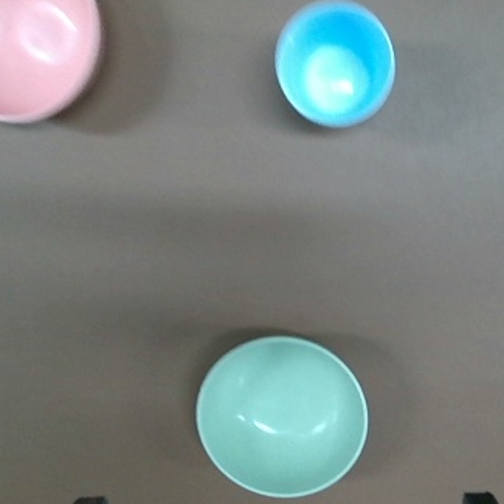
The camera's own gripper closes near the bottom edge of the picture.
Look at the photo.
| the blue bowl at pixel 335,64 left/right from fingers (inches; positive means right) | +0.8 |
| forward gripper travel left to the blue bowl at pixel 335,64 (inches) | 12.6 |
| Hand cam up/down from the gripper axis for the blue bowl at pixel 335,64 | up |
